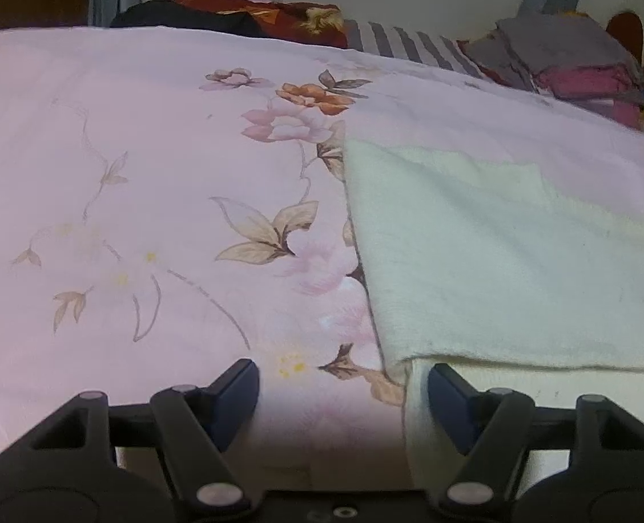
Roughly how far is the cream-white knit garment near (528, 251) from the pink floral bedsheet near (100, 171) in the actual scene, in m? Tell me briefly.
Answer: Best guess: 0.240 m.
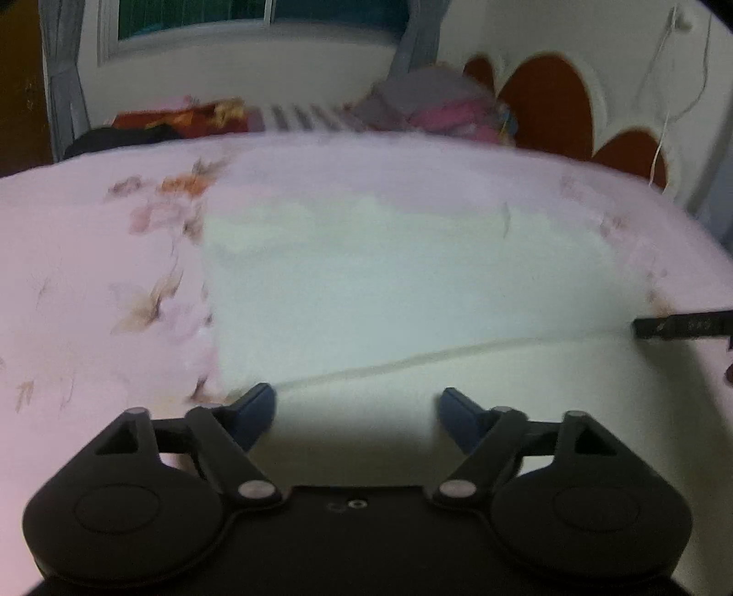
Roughly how far is the cloth near (390, 284) from the bed near (92, 284) in the actual scene, in m? Tell me briefly.
Answer: Best guess: 0.198 m.
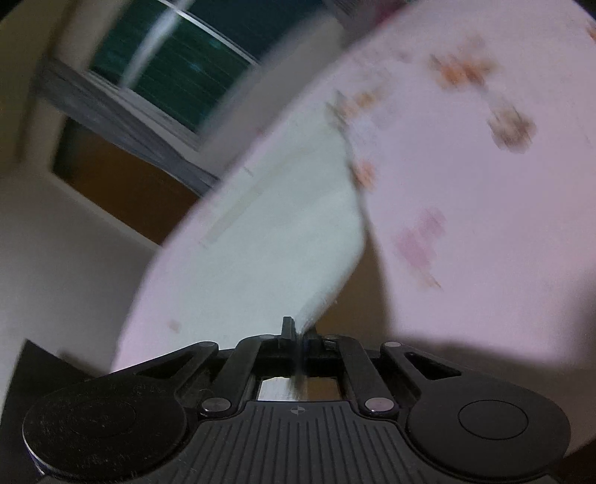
Roughly how far is the pink bedsheet near (484, 205) from the spot at (161, 240) in the actual scene, in m? Tell me briefly.
Answer: Best guess: 3.022 m.
